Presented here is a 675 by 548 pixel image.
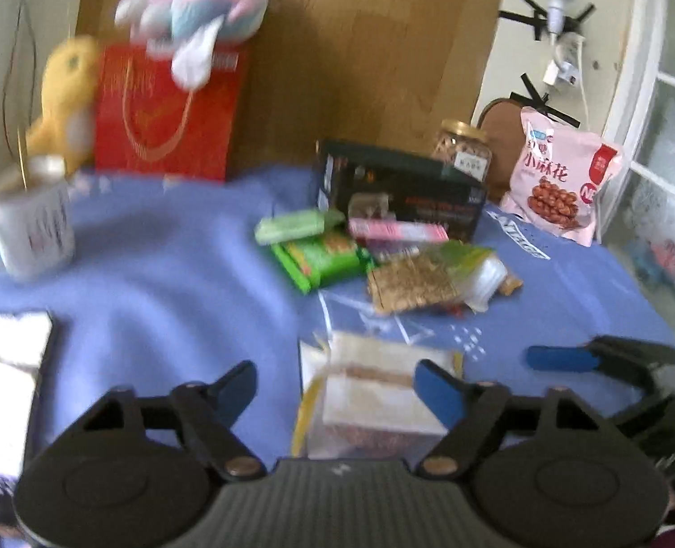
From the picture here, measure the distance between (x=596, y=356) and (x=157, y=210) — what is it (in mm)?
416

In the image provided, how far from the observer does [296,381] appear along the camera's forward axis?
0.617ft

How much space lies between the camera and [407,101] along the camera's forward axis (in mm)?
516

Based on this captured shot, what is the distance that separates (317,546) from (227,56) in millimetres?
433

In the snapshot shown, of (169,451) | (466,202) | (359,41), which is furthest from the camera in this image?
(359,41)

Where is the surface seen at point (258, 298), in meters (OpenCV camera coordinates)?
(-0.058, 0.018, 0.239)

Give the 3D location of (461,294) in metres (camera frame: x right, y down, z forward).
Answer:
(0.107, 0.017, 0.274)

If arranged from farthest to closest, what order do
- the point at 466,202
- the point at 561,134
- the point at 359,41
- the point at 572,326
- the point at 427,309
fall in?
the point at 561,134 > the point at 359,41 > the point at 466,202 > the point at 572,326 > the point at 427,309

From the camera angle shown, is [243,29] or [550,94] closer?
[243,29]

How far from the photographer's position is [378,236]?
0.324 metres

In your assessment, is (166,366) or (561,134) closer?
(166,366)

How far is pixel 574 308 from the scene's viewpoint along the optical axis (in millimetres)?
338

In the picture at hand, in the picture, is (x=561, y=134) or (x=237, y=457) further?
(x=561, y=134)

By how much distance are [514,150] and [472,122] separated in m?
0.108

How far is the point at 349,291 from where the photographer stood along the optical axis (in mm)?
270

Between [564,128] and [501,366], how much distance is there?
53.6 centimetres

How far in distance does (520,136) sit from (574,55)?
23.3 cm

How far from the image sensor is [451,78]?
49.5 cm

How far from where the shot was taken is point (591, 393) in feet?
0.737

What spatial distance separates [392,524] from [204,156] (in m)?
0.431

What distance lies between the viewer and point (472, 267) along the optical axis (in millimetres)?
279

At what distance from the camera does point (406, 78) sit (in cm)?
48.7

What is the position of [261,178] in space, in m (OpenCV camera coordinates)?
(-0.106, -0.133, 0.444)
